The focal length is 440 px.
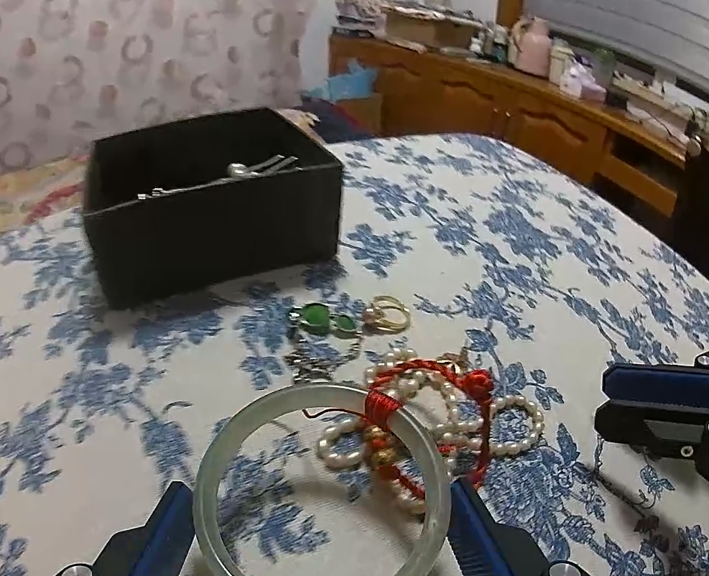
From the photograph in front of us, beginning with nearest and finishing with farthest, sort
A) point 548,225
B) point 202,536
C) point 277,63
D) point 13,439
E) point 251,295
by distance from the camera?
point 202,536
point 13,439
point 251,295
point 548,225
point 277,63

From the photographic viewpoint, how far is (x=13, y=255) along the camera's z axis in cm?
24.2

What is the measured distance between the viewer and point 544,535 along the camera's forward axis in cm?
12.9

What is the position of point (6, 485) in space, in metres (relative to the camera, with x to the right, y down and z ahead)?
(-0.135, 0.070, 0.119)

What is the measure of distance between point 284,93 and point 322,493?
7.417 feet

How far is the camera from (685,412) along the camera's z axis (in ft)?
0.40

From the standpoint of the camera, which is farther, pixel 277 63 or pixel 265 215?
pixel 277 63

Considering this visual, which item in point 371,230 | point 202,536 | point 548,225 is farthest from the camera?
point 548,225

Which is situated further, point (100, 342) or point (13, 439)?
point (100, 342)

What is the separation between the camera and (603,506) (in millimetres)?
138

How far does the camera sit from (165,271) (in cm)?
20.2

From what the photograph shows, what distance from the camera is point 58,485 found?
124mm

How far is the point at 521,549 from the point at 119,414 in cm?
15.1

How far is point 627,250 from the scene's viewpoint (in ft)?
1.02

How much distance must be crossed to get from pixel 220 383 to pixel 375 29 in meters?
2.12

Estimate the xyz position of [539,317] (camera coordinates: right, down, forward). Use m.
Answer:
(0.100, 0.012, 0.225)

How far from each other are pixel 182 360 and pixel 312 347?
0.190 ft

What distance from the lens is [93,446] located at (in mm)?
140

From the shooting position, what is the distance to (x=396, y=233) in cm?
27.6

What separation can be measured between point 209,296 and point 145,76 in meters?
1.97

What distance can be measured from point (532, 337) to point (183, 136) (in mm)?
253

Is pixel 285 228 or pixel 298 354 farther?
pixel 285 228

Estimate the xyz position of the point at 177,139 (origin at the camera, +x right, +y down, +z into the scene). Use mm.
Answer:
(-118, -107, 278)
